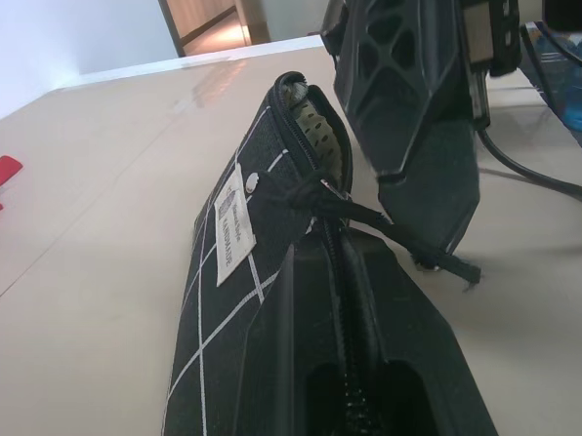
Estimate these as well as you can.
Operator: Need to know if the surface at column 296, row 137 is further from the camera than the surface at column 77, row 244.
Robot: no
Operator: How far off is the surface at column 233, row 306 from whoever took this picture?
Robot: 13.3 centimeters
Operator: Estimate, in the real 3D scene, the distance from the surface at column 296, row 137 to the surface at column 77, row 244.
Robot: 22.9 centimeters
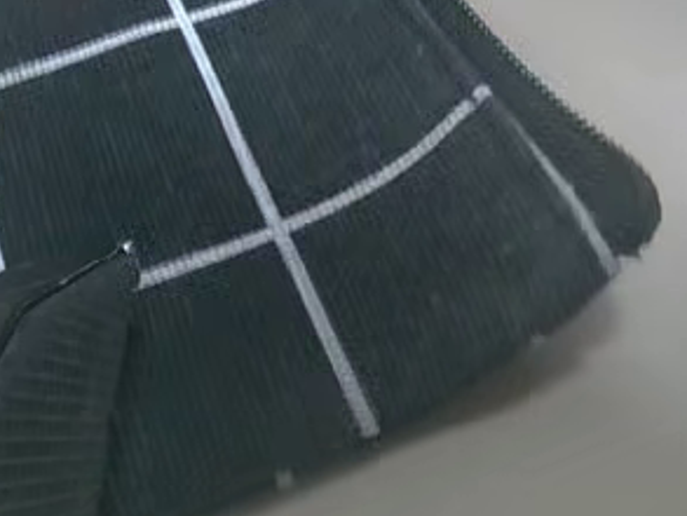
Operator: How far off is the surface at column 589, row 207 from whoever took this picture?
Robot: 10.5 centimeters
Operator: Estimate, in the real 3D scene, the distance from the surface at column 671, row 17 to the surface at column 432, row 36.
Robot: 4.5 centimeters
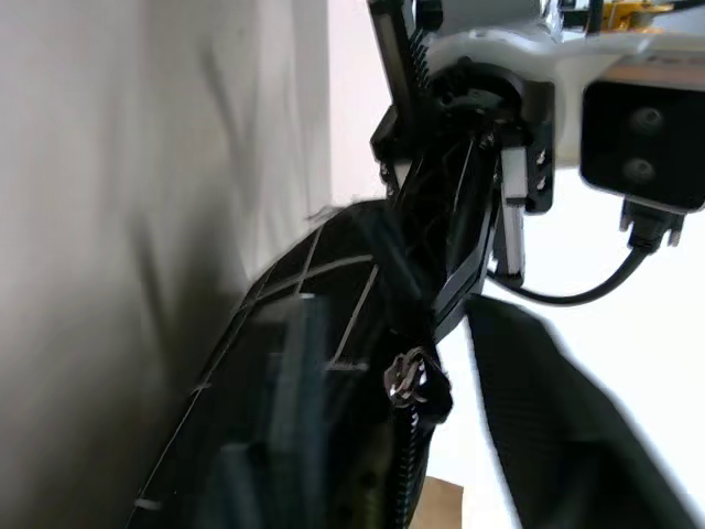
Operator: How far off is the surface at column 108, row 278 from whoever took this picture?
Robot: 12.3 centimeters
Operator: Estimate, in the real 3D scene, the distance from the surface at column 662, row 97 to the surface at column 134, row 371.
Robot: 17.3 centimeters
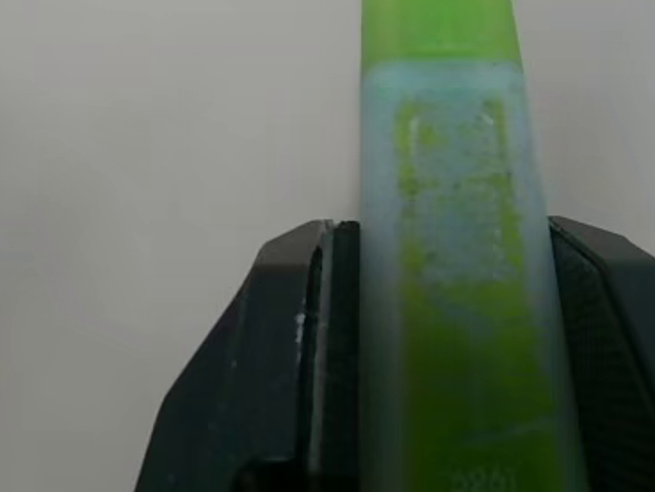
Operator: How far off is the surface at column 376, row 90 from whoever took this picture?
Robot: 9.5 centimeters
Operator: Estimate, in the real 3D scene, the distance from the surface at column 525, row 428 to the surface at column 627, row 250.
Robot: 2.3 centimeters
